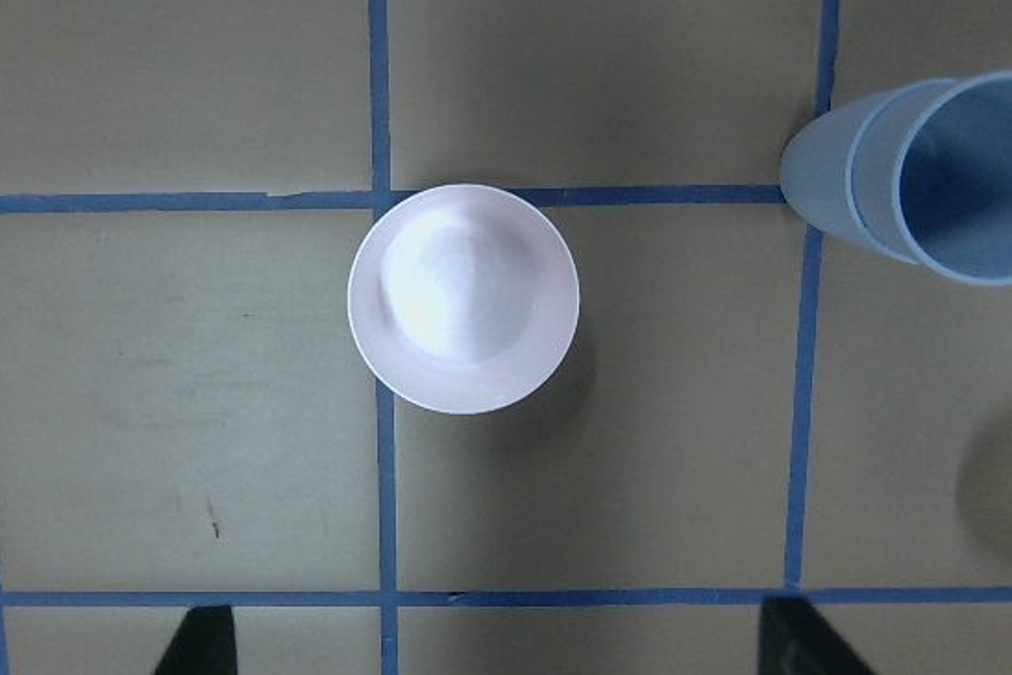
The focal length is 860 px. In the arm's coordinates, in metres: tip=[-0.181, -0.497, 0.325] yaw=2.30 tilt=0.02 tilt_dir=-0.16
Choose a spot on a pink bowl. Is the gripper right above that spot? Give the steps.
Pink bowl: at (463, 296)
Going straight down, the gripper lands at: (458, 342)
Gap right in the image: about 0.003 m
Gap up in the image: about 0.026 m
Image right, in the arm's axes = (cos(yaw), sin(yaw)) = (cos(2.30), sin(2.30)) = (-0.666, 0.746)
Image up, in the arm's axes = (-sin(yaw), cos(yaw)) = (-0.746, -0.666)
Move = gap right * image right + gap up * image up = 0.003 * (-0.666, 0.746) + 0.026 * (-0.746, -0.666) = (-0.021, -0.015) m
Goal = tip + move = (-0.181, -0.497) + (-0.021, -0.015) = (-0.202, -0.512) m
Length of the move = sqrt((-0.021)^2 + (-0.015)^2) = 0.026 m
Lined up (within 0.02 m)? 0.026 >= 0.02, so no
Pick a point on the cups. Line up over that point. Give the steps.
Cups: at (920, 182)
Going straight down, the gripper lands at: (458, 342)
Gap right in the image: about 0.234 m
Gap up in the image: about 0.083 m
Image right, in the arm's axes = (cos(yaw), sin(yaw)) = (cos(2.30), sin(2.30)) = (-0.666, 0.746)
Image up, in the arm's axes = (-sin(yaw), cos(yaw)) = (-0.746, -0.666)
Move = gap right * image right + gap up * image up = 0.234 * (-0.666, 0.746) + 0.083 * (-0.746, -0.666) = (-0.218, 0.119) m
Goal = tip + move = (-0.181, -0.497) + (-0.218, 0.119) = (-0.399, -0.378) m
Length of the move = sqrt((-0.218)^2 + 0.119^2) = 0.248 m
Already lined up (within 0.02 m)? 0.248 >= 0.02, so no
